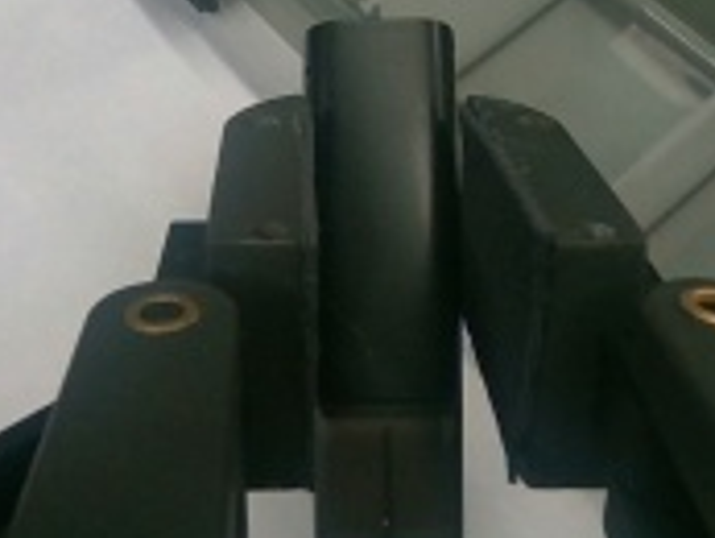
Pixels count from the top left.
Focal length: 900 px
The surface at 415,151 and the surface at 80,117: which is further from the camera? The surface at 80,117.
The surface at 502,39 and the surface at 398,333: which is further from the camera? The surface at 502,39.
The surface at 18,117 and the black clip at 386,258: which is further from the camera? The surface at 18,117.
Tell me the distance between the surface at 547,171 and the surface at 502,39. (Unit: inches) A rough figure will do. 4 inches.
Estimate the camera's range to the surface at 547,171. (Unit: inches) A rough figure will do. 3 inches.
